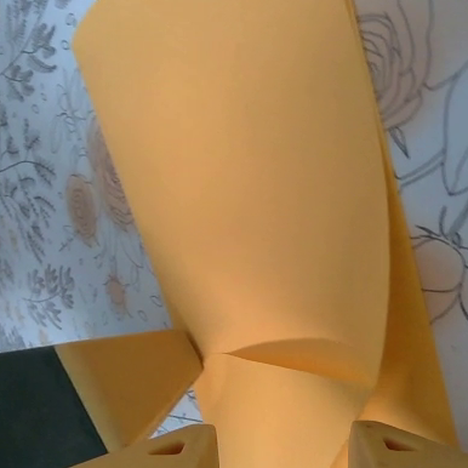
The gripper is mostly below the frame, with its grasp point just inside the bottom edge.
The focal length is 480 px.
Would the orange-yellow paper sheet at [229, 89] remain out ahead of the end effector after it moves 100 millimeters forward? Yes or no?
no
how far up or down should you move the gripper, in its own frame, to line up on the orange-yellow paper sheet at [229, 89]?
up 62 millimeters
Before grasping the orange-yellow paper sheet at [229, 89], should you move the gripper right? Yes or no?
no
